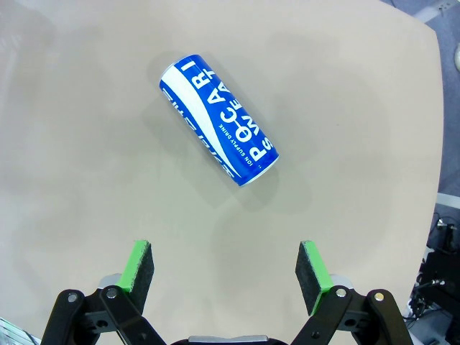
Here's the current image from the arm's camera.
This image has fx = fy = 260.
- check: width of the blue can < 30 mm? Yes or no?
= no
